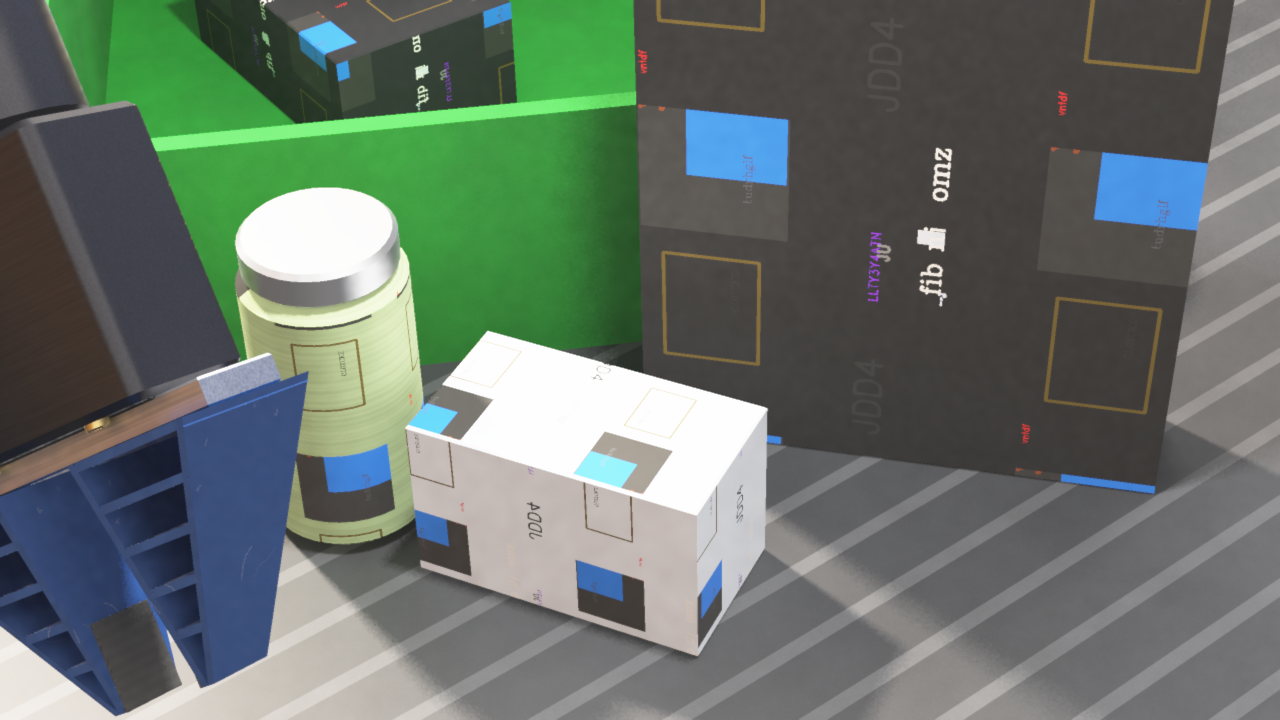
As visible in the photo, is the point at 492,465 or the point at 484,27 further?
the point at 484,27

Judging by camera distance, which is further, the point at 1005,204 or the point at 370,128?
the point at 370,128

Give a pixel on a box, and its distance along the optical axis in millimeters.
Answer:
(590, 489), 781 millimeters

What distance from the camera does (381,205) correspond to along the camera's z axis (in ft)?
2.661

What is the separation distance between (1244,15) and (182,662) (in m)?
0.674

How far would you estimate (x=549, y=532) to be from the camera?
804mm

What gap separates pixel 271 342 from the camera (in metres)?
0.797

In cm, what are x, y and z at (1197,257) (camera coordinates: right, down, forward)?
(25.3, -4.6, 99.8)

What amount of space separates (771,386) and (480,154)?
0.150m

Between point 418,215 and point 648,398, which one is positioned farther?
point 418,215

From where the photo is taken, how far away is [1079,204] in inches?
31.44

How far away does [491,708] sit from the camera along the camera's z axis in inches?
31.13

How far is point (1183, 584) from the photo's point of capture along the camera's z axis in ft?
2.732

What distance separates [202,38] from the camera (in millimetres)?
1163

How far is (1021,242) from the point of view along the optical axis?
2.672ft

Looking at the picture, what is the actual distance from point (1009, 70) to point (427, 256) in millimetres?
267

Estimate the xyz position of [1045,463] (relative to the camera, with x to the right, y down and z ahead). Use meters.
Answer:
(0.161, 0.041, 0.875)

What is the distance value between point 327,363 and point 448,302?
139mm
